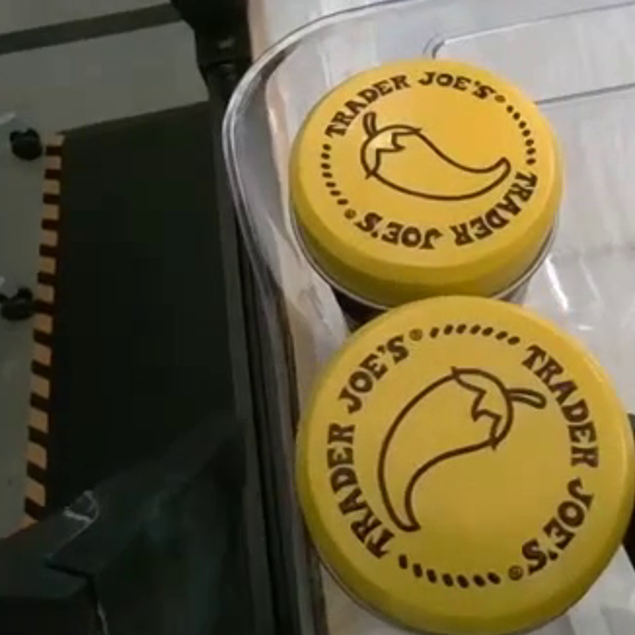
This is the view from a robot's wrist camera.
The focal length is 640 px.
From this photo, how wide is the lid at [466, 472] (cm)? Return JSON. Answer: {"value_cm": 4.4}
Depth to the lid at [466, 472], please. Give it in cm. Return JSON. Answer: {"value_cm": 8.1}
